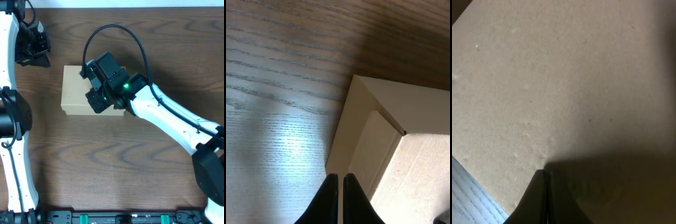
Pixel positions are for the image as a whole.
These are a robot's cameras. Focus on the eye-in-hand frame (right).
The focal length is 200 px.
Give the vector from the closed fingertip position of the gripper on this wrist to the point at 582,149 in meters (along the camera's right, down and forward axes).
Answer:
(0.017, -0.017, 0.002)

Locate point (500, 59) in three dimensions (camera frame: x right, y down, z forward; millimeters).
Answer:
(-33, -27, 101)

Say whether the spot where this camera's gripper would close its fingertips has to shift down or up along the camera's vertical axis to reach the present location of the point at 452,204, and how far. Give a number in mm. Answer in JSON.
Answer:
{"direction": "down", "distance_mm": 64}

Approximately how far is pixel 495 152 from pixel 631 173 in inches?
2.57

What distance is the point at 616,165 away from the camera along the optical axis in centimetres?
9.5

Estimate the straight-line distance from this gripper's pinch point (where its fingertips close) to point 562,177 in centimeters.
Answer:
0.8

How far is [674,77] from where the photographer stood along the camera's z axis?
0.097m

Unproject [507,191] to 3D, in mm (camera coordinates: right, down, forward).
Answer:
(-28, 39, 97)

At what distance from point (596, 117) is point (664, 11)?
0.200ft

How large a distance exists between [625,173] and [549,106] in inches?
1.85

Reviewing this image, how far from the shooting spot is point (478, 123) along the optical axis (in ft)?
0.328

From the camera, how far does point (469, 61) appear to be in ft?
0.334

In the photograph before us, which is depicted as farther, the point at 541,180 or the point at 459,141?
the point at 459,141

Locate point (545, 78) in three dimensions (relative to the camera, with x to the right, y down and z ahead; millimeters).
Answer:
(-10, -16, 100)

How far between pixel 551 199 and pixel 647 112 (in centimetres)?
5.9

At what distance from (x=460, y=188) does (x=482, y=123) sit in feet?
0.479

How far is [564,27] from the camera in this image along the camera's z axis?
0.331ft

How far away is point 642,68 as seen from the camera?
0.098m

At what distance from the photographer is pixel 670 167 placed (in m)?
0.094

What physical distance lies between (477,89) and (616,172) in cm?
7.9

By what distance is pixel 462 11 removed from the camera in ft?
0.716

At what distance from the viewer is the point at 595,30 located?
10.0 cm

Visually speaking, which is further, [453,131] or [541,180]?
[453,131]

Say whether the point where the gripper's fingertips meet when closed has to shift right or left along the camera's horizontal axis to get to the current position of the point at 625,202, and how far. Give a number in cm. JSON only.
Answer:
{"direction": "right", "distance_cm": 3.6}

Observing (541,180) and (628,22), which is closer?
(541,180)
